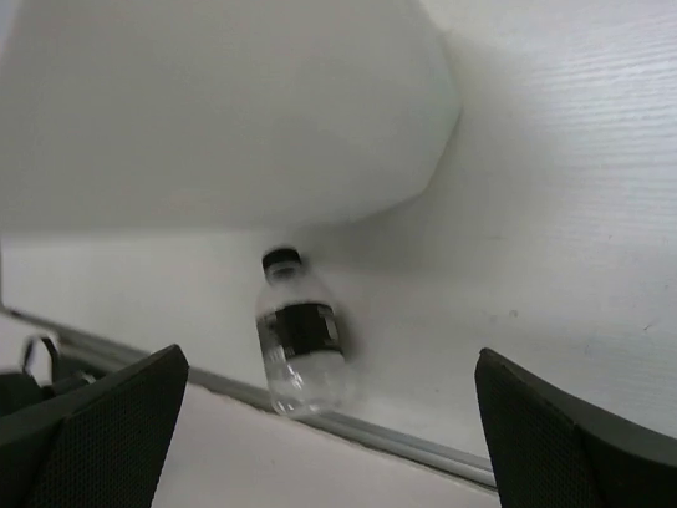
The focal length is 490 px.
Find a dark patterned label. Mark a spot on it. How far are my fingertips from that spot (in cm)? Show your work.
Where the fingertips would meet: at (329, 357), depth ≈ 14.9 cm
Dark patterned label: at (301, 329), depth ≈ 35.9 cm
Forward = object depth − fingertip depth = 35.9 − 14.9 = 21.0 cm
Right of the fingertips ≈ -2.9 cm
Down from the fingertips ≈ 0.3 cm
Total distance = √(forward² + right² + down²) = √(21.0² + (-2.9)² + 0.3²) = 21.2 cm
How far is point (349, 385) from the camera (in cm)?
40.5
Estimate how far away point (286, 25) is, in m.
0.168
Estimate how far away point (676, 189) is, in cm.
27.1
